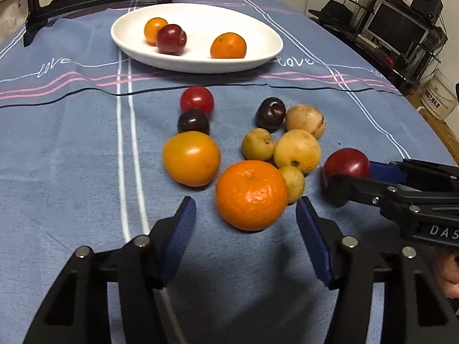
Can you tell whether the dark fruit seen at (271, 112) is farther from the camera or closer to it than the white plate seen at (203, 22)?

closer

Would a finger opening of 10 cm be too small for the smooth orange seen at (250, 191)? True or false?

false

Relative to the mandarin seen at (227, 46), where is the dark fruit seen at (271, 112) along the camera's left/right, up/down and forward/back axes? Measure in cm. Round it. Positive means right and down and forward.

[4, 8, -3]

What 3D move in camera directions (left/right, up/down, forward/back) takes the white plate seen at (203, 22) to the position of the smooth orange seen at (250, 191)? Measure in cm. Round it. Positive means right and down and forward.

[8, 25, -22]

